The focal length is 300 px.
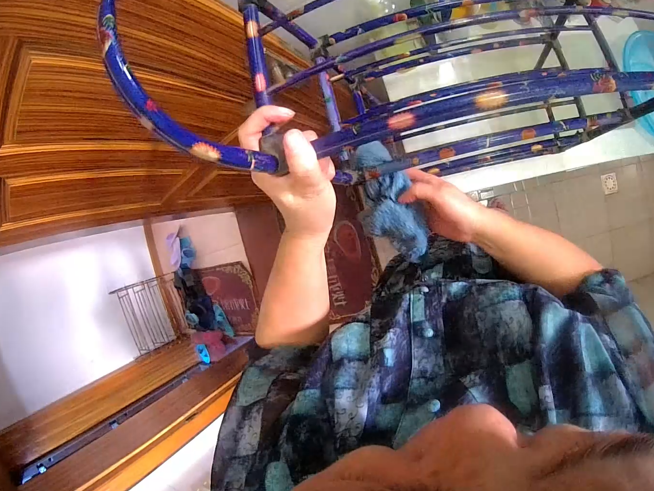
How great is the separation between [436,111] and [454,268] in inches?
11.91

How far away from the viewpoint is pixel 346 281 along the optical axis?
1.621 metres

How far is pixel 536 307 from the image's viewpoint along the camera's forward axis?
20.2cm

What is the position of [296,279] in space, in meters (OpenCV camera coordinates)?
(-0.032, 0.035, 0.304)

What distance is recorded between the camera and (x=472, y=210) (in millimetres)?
315

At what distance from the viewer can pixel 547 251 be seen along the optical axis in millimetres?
281

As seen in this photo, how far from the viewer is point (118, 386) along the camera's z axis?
1.528 metres

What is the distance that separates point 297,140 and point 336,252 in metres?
1.423

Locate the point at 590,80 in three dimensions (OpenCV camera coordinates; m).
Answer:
(0.166, -0.108, 0.110)

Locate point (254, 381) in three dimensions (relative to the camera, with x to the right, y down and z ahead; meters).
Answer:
(-0.080, 0.144, 0.287)

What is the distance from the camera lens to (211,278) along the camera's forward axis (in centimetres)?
202.7

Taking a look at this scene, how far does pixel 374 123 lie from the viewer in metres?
0.183

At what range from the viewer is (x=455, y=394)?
0.190 metres

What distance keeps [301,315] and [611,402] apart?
315mm

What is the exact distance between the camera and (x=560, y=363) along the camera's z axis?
161 mm
